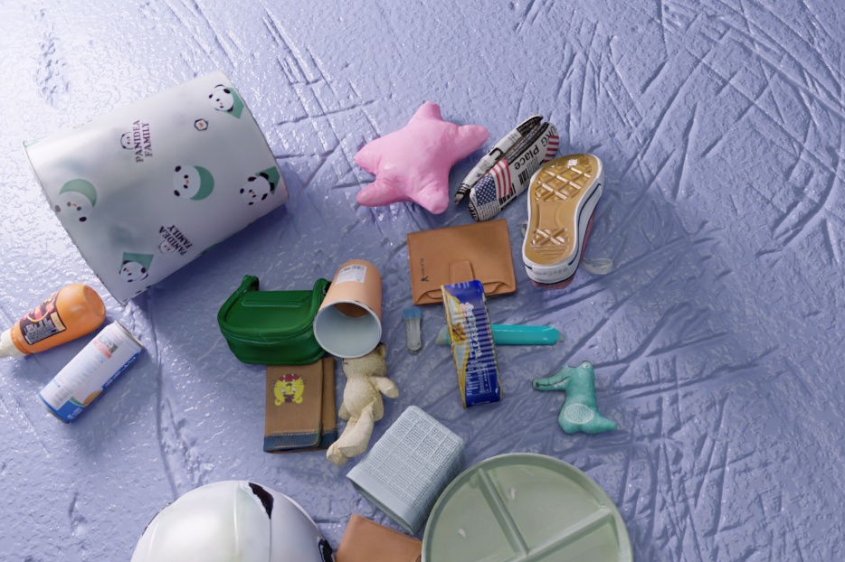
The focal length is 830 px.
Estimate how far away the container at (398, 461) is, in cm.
93.6
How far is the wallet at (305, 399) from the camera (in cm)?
100.9
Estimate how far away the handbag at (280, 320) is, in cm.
102.4
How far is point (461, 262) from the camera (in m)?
1.03
